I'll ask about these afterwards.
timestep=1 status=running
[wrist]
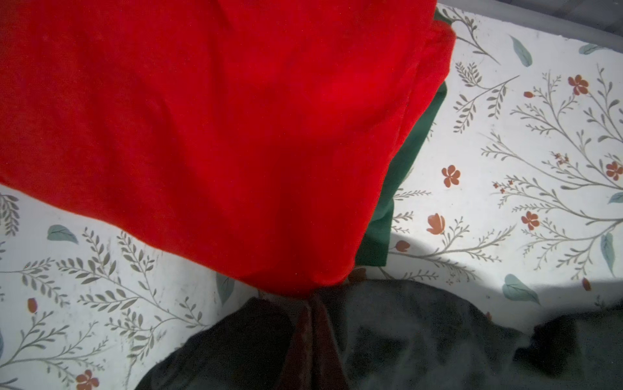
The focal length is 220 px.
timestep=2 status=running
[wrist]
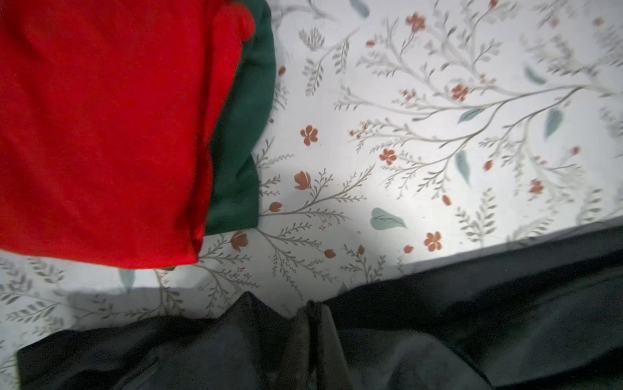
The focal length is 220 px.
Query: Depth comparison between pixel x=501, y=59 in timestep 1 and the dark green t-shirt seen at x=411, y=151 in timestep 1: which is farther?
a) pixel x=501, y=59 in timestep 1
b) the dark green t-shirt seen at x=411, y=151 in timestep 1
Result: a) pixel x=501, y=59 in timestep 1
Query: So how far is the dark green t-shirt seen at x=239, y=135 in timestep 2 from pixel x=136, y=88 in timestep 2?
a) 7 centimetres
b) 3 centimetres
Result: a) 7 centimetres
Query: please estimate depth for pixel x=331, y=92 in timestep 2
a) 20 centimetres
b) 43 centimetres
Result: a) 20 centimetres
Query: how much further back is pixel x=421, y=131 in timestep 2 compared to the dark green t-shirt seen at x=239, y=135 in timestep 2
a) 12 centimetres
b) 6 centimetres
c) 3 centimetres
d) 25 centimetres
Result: c) 3 centimetres
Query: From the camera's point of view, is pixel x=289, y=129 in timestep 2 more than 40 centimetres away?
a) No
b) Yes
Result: a) No
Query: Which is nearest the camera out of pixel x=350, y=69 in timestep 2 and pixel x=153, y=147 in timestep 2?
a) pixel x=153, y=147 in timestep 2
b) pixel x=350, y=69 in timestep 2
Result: a) pixel x=153, y=147 in timestep 2
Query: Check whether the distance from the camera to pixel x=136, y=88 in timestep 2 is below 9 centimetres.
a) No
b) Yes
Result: a) No
